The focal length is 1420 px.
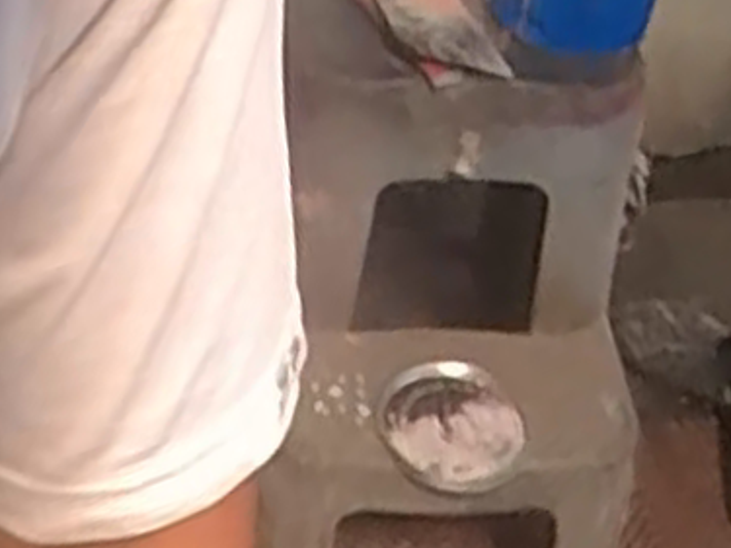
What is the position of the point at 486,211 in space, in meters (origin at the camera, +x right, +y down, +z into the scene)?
(0.153, -0.079, 1.807)

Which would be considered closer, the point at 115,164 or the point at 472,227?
the point at 115,164

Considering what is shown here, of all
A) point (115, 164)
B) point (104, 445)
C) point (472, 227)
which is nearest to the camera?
point (115, 164)

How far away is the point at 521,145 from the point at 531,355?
0.790 feet

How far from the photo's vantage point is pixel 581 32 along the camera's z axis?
1.31 meters

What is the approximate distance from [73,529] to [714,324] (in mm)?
1546

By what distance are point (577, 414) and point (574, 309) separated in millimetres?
112

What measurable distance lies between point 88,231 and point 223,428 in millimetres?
83

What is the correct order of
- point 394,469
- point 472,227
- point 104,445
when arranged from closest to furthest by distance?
point 104,445 < point 394,469 < point 472,227

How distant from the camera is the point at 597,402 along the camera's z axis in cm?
143.2

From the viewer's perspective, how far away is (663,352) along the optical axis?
1.86 metres

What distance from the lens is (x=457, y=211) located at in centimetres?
183.1

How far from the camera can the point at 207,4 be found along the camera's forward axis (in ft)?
1.00

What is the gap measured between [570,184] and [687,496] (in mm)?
555

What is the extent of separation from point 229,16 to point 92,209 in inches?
2.05

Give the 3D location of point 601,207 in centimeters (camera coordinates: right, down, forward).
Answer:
(23.7, -6.7, 143.9)

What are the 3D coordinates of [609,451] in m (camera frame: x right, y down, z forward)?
(0.237, 0.173, 1.393)

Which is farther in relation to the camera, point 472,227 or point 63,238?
point 472,227

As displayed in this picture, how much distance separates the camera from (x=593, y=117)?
1.37 metres

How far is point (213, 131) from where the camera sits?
324mm

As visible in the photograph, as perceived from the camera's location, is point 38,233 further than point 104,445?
No

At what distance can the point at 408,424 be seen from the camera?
4.587 feet

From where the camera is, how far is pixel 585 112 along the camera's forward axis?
4.444ft
